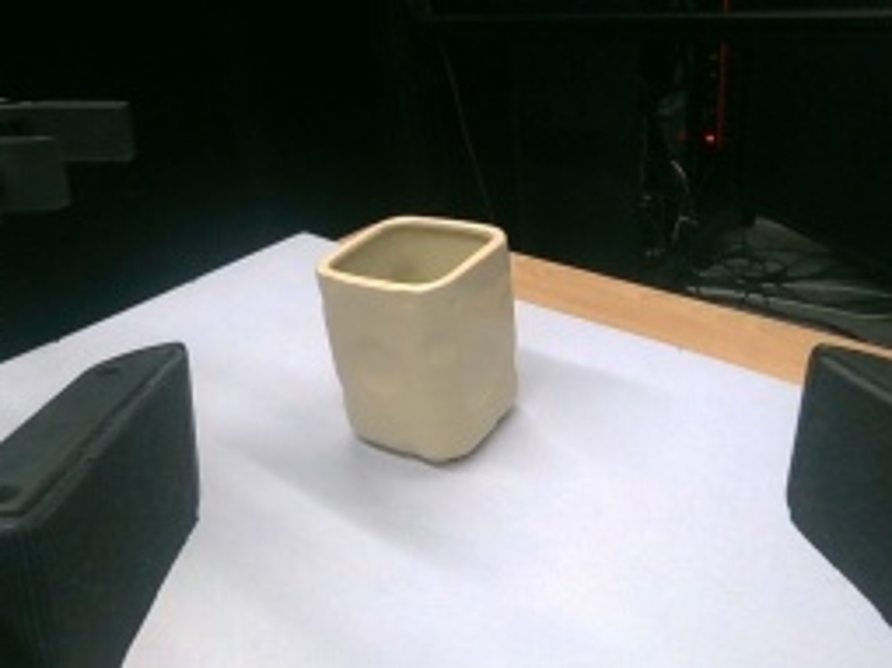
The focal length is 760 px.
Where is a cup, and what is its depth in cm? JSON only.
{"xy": [411, 337], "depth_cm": 36.3}
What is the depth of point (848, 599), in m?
0.301
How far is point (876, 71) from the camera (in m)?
1.587
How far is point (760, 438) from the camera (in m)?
0.393
